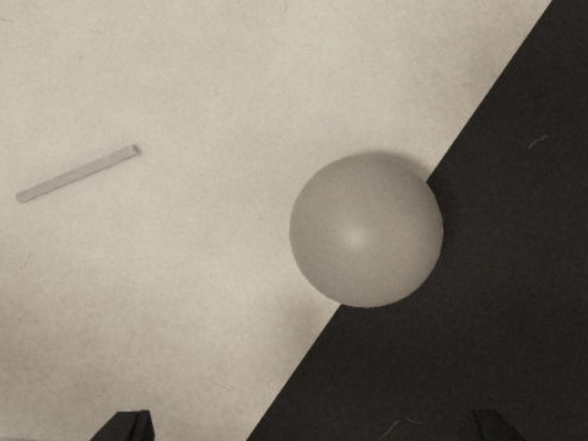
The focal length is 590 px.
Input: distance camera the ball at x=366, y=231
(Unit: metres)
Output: The camera is 0.144 m from the ball at x=366, y=231.
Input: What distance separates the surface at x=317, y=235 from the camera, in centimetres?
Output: 15.0 cm.
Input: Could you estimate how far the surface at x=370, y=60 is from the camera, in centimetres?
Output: Maybe 16.3 cm.
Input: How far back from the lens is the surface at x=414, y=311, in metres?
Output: The surface at x=414, y=311 sits about 0.210 m away.
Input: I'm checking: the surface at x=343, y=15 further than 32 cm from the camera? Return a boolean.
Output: false
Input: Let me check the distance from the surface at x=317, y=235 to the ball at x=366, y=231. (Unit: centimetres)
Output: Best guess: 1.3 cm.
